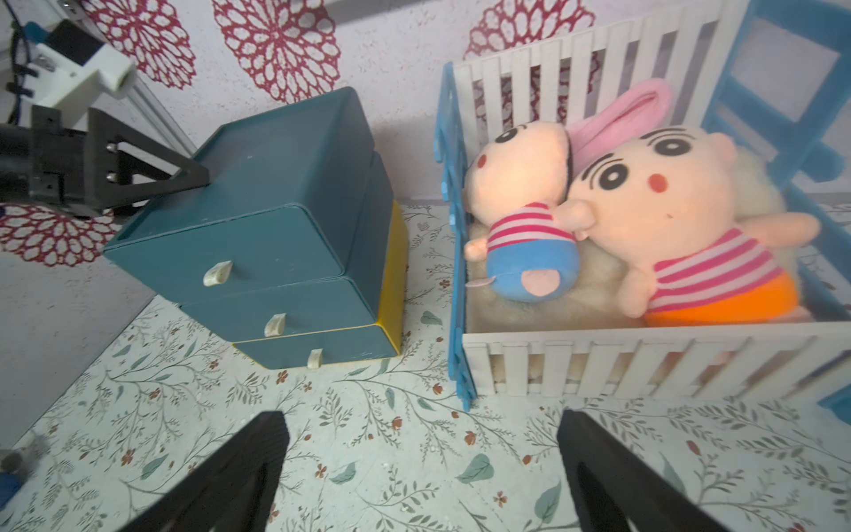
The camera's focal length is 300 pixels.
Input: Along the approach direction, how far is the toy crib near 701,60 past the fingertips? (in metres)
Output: 0.311
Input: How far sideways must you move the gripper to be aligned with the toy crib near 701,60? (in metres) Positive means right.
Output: 0.295
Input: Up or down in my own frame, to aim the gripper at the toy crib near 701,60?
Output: up
